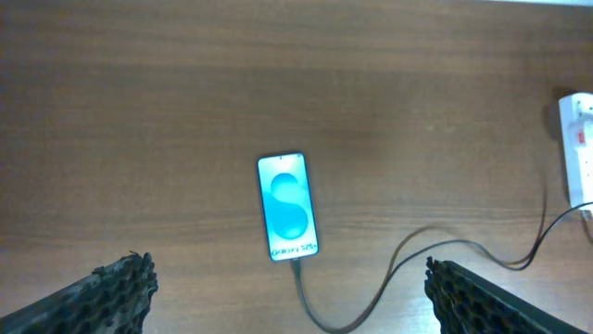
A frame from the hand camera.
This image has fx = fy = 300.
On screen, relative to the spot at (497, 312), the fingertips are higher.
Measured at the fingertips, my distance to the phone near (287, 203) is 0.37 meters.
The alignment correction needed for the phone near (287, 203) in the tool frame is 0.01 meters left and 0.18 meters down.
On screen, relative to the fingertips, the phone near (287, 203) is higher.
